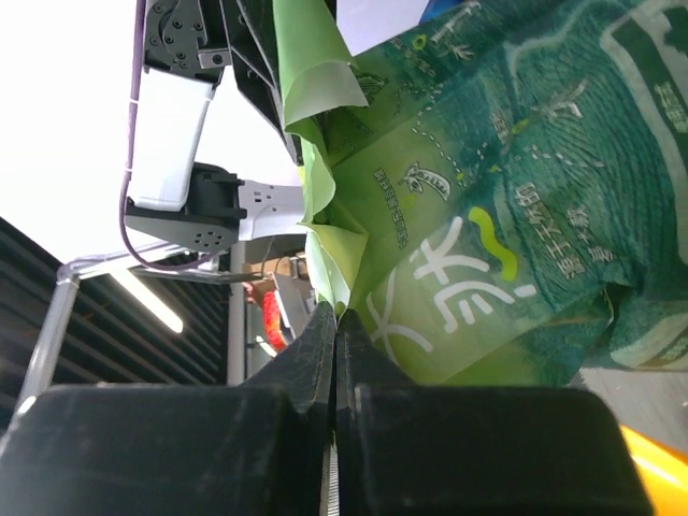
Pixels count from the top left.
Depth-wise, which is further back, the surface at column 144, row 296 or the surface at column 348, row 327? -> the surface at column 144, row 296
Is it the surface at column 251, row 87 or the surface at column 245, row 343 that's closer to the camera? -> the surface at column 251, row 87
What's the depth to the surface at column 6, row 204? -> roughly 78.2 centimeters
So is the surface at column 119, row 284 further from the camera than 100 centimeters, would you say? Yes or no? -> yes
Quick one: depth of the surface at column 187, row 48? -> roughly 29.3 centimeters
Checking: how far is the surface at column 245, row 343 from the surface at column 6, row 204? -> roughly 230.6 centimeters
